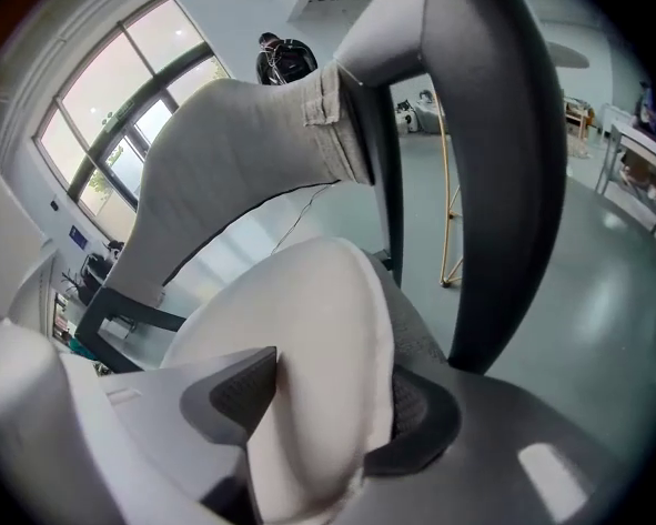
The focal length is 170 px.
pixel <300, 129> further than 7 centimetres from cam
Answer: Yep.
Let me know the depth of pixel <318, 112>. Write numbers in words.
Answer: Eleven centimetres.
How far off is pixel <355, 224> from whoever took this picture? Write numbers in words.
Answer: One hundred two centimetres.
Which is closest to the camera between pixel <434, 248> and pixel <298, 191>?
Answer: Pixel <434, 248>.
What distance separates pixel <293, 200> from the camera? Write numbers in words.
Answer: One hundred seventy centimetres.
Between pixel <298, 191> and pixel <434, 248>, what's the distance? Write numbers in words.
Answer: One hundred sixty centimetres.
